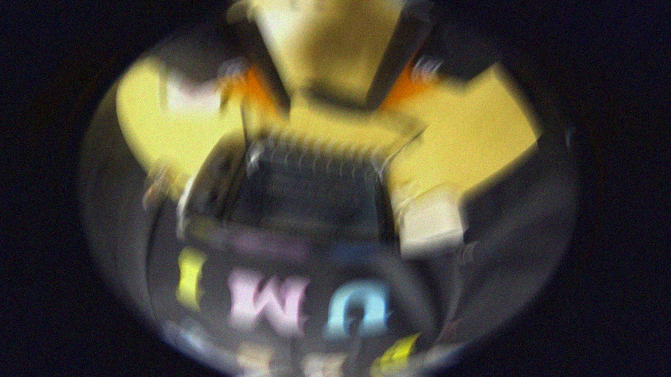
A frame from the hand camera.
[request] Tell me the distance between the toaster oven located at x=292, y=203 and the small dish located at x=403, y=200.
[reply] ~31.1 cm
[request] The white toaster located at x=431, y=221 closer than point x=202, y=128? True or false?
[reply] false
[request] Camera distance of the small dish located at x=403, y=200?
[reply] ~46.7 cm
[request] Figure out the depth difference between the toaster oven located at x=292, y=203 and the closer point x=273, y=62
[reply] ~35.1 cm
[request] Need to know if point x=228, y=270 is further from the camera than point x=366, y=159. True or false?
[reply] true
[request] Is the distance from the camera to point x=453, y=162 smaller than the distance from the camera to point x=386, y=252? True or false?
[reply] true
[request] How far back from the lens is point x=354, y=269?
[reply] ~69.0 cm
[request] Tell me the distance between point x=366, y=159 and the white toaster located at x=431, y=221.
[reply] ~29.2 cm
